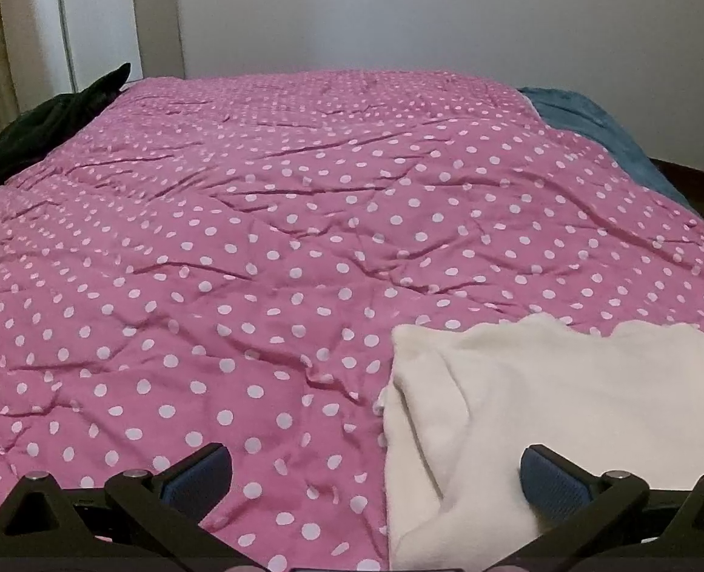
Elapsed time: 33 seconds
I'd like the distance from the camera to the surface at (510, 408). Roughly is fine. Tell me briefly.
About 19 cm from the camera.
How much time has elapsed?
33 seconds.
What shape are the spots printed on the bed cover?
The spots are round.
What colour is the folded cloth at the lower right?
Cream or off-white.
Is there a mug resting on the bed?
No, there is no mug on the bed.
